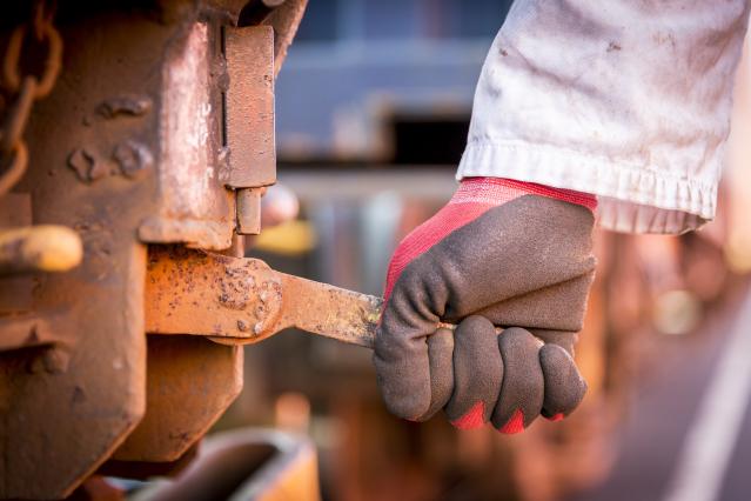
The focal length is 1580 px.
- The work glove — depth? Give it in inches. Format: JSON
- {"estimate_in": 30.2}
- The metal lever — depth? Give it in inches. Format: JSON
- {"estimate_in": 30.8}
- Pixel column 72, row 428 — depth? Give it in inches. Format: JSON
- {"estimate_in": 28.9}
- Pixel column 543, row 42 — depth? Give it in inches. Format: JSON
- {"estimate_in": 30.9}
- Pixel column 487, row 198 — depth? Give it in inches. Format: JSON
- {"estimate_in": 30.6}
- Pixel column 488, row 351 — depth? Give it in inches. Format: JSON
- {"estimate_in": 30.2}
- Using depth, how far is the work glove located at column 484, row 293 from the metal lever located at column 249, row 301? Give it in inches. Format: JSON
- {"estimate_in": 4.6}
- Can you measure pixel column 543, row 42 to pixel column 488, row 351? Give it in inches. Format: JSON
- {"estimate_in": 6.1}
